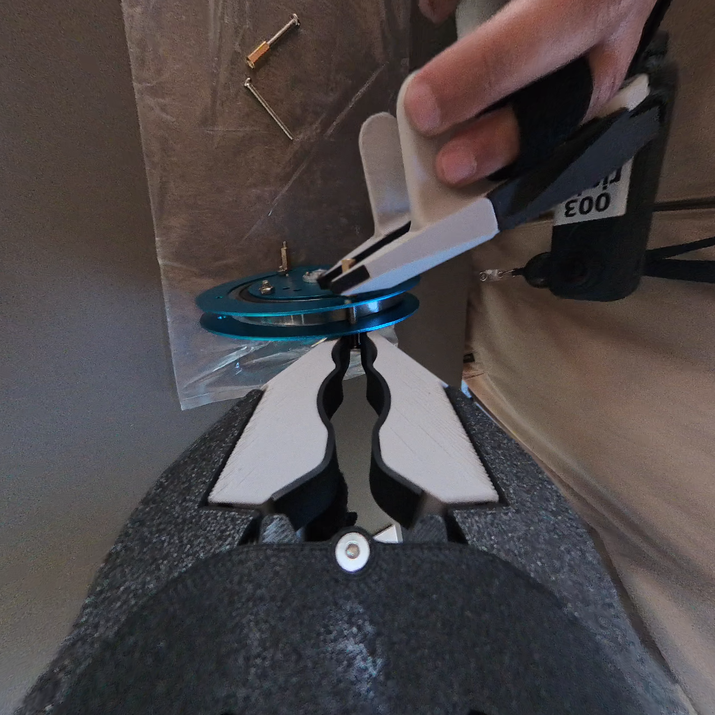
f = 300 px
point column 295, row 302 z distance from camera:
13.0 centimeters
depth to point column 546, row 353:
29.6 centimeters
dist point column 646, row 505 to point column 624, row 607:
9.3 centimeters
